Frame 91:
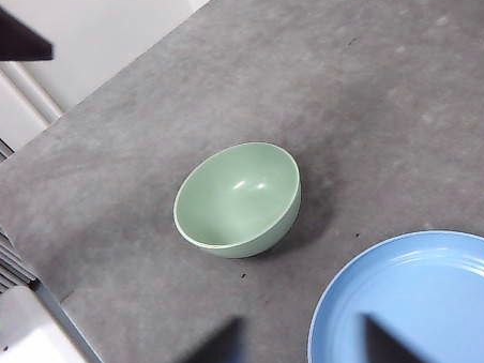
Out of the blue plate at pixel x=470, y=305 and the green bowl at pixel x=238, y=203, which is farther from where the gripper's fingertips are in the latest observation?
the green bowl
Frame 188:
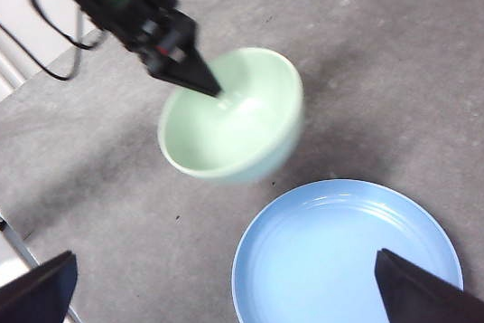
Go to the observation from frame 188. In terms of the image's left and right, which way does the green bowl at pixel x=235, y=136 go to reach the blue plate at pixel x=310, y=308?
right
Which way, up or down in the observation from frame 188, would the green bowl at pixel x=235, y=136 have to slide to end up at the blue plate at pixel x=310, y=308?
down
